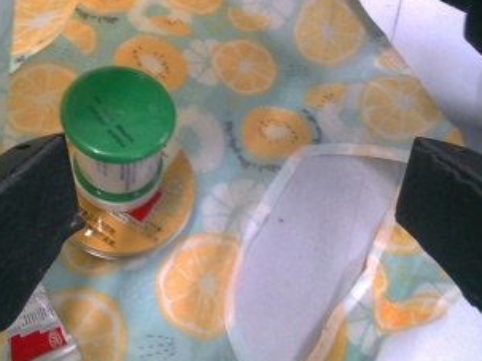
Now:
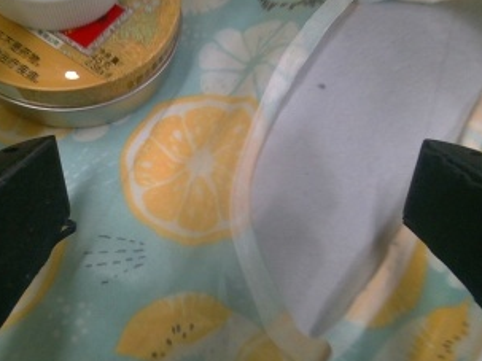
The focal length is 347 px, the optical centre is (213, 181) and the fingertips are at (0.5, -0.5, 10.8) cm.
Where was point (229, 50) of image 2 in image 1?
[221, 199]
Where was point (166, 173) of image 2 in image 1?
[185, 289]
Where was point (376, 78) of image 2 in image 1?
[315, 212]
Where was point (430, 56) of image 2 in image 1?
[349, 193]
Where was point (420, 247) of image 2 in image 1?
[343, 328]
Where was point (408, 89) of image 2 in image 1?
[335, 219]
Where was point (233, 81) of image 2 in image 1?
[224, 223]
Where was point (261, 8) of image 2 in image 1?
[241, 166]
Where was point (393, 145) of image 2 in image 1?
[327, 259]
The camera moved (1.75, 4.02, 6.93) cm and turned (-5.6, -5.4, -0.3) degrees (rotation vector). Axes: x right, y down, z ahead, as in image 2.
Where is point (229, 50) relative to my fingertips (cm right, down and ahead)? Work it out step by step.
In image 1: (221, 199)
Lens distortion: small
With the camera's turn undone = (221, 199) rotated by (5.6, 5.4, 0.3) degrees = (254, 165)
Disparity in y = 165 - 50 = 115 px
Pixels from centre = 165 - 181 = -16 px
Depth = (focal length * move down - pixels from centre * move ahead) / disparity = (347 * 4.02 - (-16) * 6.93) / 115 = (1394.94 - (-110.88)) / 115 = 1505.82 / 115 = 13.1 cm
Right of the camera = (x - centre x) * depth / focal length = (229 - 213) * 13.1 / 347 = 0.6 cm
Down from the camera = (y - centre y) * depth / focal length = (50 - 181) * 13.1 / 347 = -4.9 cm
From the fingertips = (right, down, depth) - fingertips = (0.6, -4.9, 13.1) - (0.5, -0.5, 10.8) = (0.1, -4.4, 2.3) cm
Is that point where the fingertips would close? no
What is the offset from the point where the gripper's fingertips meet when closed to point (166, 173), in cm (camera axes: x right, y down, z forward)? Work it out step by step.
In image 1: (185, 289)
Lens distortion: small
With the camera's turn undone = (185, 289) rotated by (5.6, 5.4, 0.3) degrees = (218, 252)
Disparity in y = 252 - 173 = 79 px
Pixels from centre = 252 - 181 = 71 px
Depth = (focal length * move down - pixels from centre * move ahead) / disparity = (347 * 4.02 - 71 * 6.93) / 79 = (1394.94 - 492.03) / 79 = 902.91 / 79 = 11.4 cm
Right of the camera = (x - centre x) * depth / focal length = (166 - 213) * 11.4 / 347 = -1.5 cm
Down from the camera = (y - centre y) * depth / focal length = (173 - 181) * 11.4 / 347 = -0.3 cm
From the fingertips = (right, down, depth) - fingertips = (-1.5, -0.3, 11.4) - (0.5, -0.5, 10.8) = (-2.0, 0.2, 0.6) cm
Is that point where the fingertips would close? maybe
